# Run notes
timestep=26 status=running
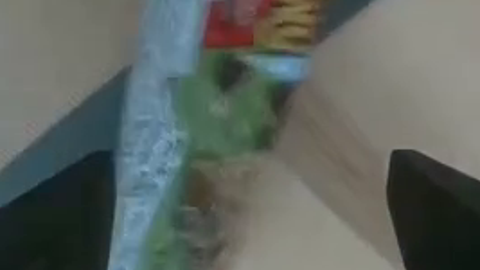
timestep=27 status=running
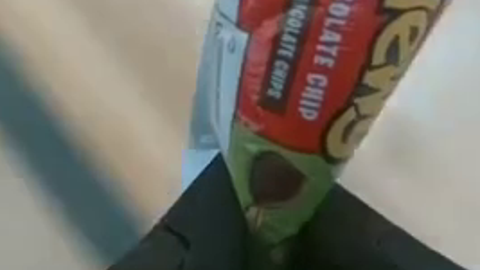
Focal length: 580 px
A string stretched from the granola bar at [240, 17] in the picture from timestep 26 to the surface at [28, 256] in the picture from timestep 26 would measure 59 mm.
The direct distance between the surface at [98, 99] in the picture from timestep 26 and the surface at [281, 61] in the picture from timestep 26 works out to 51 mm.
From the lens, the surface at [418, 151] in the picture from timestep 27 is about 200 mm away.
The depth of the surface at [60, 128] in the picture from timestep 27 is 220 mm.
